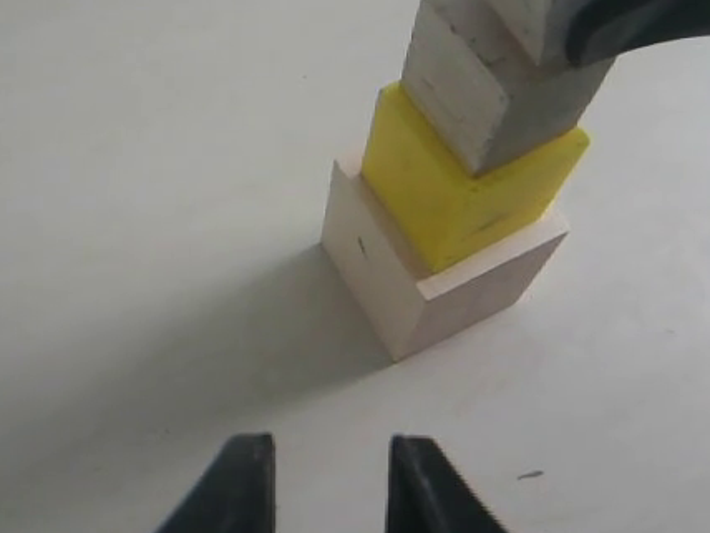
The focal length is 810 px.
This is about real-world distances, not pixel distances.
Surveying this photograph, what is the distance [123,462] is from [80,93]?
0.728 feet

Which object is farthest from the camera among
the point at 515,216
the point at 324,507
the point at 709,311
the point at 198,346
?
the point at 709,311

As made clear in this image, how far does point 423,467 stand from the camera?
0.345ft

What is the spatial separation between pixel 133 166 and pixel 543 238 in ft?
0.758

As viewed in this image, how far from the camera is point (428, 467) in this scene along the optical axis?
105 mm

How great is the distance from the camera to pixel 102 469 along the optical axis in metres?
0.376

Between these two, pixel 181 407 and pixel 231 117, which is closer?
pixel 181 407

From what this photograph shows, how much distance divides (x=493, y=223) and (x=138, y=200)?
20.8 cm

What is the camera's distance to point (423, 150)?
309mm

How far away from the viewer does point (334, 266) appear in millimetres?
439

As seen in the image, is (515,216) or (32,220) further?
(32,220)

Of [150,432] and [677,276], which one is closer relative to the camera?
[150,432]

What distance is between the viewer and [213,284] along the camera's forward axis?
0.427 m

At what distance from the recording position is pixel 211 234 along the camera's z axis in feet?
1.448

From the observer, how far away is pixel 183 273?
42.8cm

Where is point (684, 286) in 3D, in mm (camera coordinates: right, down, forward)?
(181, 11, 457)

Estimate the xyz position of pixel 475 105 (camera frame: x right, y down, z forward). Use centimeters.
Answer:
(4.1, -5.4, 27.9)

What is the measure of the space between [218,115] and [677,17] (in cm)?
28.7

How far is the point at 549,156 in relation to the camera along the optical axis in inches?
12.23

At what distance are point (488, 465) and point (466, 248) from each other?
0.387ft

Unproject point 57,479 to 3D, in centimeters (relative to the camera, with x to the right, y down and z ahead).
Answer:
(-13.7, 9.7, 37.2)

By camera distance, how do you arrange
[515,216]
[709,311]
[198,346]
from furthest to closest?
[709,311] → [198,346] → [515,216]

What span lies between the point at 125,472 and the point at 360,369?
0.124m
